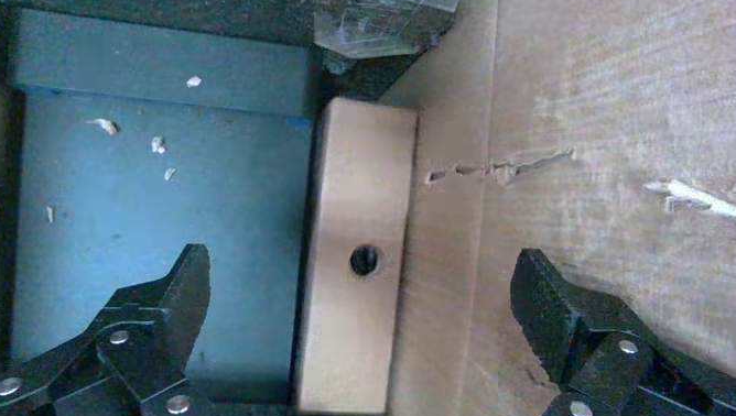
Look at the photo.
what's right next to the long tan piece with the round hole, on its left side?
the blue surface is just to the left of it.
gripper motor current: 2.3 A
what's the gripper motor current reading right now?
2.3 A
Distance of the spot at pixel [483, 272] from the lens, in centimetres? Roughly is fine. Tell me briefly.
20cm.
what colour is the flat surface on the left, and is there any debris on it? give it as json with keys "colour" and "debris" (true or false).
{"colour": "blue", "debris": true}
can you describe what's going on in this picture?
two dark gripper fingers reach in from the bottom corners over a blue surface and some brown, cardboard-like material. a long tan piece with a round hole runs down the middle, and the brown surface on the right is scuffed and torn. a few small pale scraps are scattered on the left.
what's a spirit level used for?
it's used to check whether a surface is perfectly horizontal or vertical.
